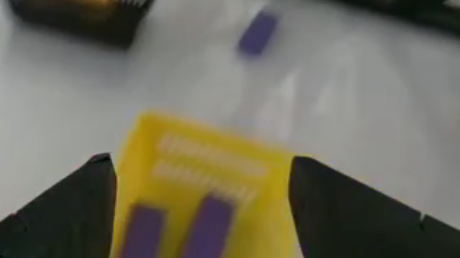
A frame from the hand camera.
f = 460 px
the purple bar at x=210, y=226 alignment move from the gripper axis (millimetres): 22 to the right / 138 down
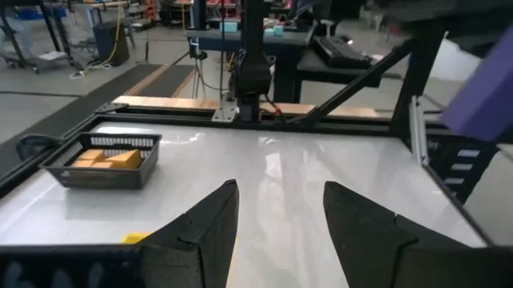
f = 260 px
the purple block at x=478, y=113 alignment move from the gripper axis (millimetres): 94 to the right / 29 up
